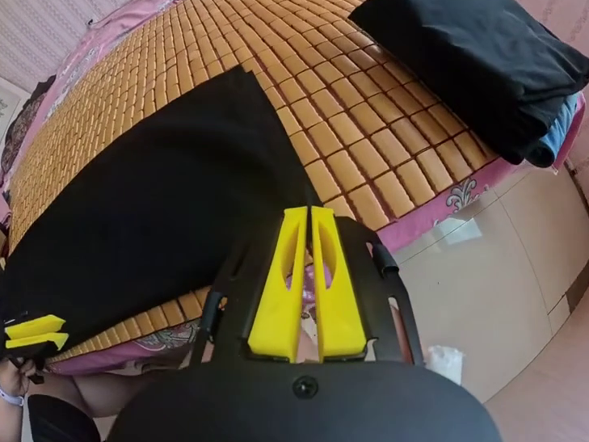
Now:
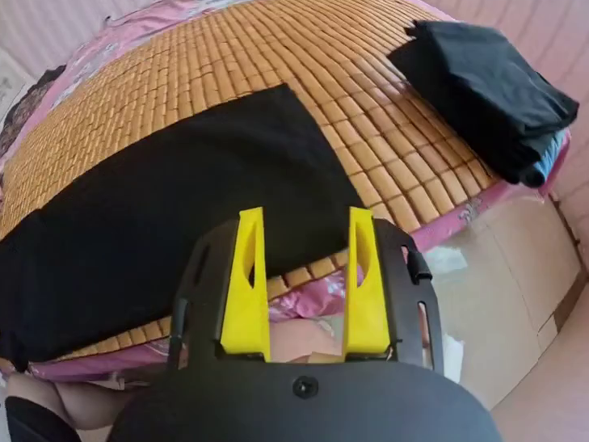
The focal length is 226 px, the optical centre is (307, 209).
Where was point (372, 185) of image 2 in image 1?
[330, 174]
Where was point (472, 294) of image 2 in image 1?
[481, 271]
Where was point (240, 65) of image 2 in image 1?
[201, 52]
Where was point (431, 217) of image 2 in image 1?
[404, 210]
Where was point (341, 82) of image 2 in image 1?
[303, 55]
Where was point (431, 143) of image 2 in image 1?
[407, 116]
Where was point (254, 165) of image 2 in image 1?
[204, 164]
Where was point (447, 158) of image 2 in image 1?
[427, 134]
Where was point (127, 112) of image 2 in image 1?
[103, 118]
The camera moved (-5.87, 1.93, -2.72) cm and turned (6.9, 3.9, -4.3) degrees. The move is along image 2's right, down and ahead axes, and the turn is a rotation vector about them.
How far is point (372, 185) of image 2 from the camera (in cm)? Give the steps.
Same point in image 1: (330, 174)
Lens distortion: small
Without the rotation = (330, 174) rotated by (-6.9, -3.9, 4.3) degrees = (316, 203)
Disparity in x = 316 - 372 = -56 px
Pixels from centre = 316 - 307 = 9 px
Depth = (focal length × move right - pixels from centre × move ahead) / disparity = (226 × (-5.87) - 9 × (-2.72)) / (-56) = (-1326.62 - (-24.48)) / (-56) = -1302.14 / (-56) = 23.3 cm
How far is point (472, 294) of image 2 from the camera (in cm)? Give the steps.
Same point in image 1: (481, 271)
Lens distortion: too large to triangulate
Estimated depth ≈ 62.0 cm
